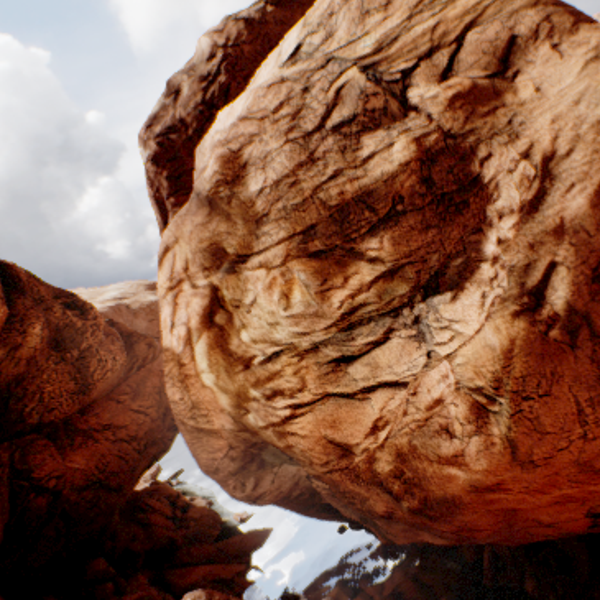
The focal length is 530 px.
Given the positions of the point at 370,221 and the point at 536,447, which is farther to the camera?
the point at 370,221

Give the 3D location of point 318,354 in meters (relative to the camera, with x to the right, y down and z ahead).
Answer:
(0.72, 2.08, 19.34)

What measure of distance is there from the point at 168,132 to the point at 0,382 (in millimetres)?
23246

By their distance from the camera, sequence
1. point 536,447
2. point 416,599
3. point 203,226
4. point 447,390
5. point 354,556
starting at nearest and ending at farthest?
1. point 536,447
2. point 447,390
3. point 203,226
4. point 416,599
5. point 354,556

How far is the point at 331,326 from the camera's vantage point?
19479 millimetres

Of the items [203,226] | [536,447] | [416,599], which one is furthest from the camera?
[416,599]

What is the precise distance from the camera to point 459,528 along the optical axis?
1757cm

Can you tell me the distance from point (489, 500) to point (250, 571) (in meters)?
33.8

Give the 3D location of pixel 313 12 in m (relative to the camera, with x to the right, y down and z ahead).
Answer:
(0.85, -13.27, 27.60)

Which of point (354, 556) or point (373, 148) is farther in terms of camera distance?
point (354, 556)

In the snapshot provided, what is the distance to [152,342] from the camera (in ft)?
136

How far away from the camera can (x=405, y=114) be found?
67.1 feet

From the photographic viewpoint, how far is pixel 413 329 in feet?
58.6

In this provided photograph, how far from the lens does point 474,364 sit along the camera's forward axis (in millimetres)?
15987

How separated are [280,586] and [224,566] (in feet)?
21.4

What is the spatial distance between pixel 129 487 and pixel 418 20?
34821 mm

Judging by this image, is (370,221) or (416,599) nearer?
(370,221)

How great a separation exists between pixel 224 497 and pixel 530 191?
54034 millimetres

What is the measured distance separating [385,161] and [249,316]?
25.4 feet

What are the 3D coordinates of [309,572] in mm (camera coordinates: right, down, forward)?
(769, 22163, 39853)

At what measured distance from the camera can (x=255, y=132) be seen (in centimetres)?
2247

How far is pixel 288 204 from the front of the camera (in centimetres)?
2084

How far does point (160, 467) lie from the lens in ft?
253
